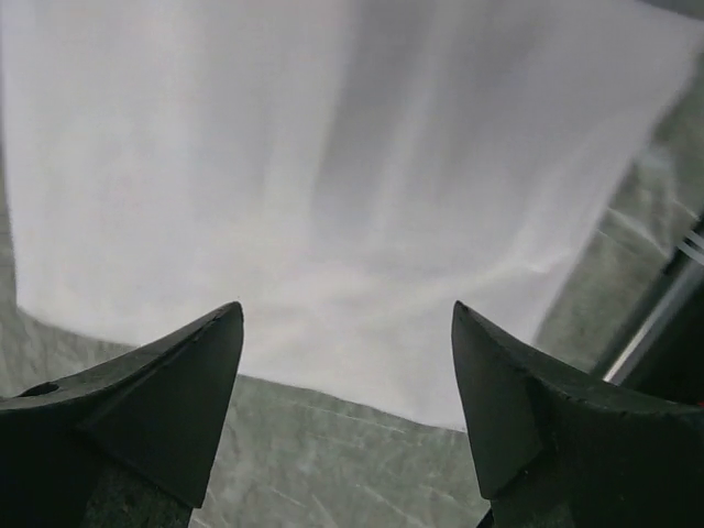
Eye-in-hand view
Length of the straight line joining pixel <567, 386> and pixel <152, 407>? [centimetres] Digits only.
8.0
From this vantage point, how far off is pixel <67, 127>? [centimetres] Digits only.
21.5
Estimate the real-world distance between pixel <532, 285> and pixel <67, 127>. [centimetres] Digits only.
25.1
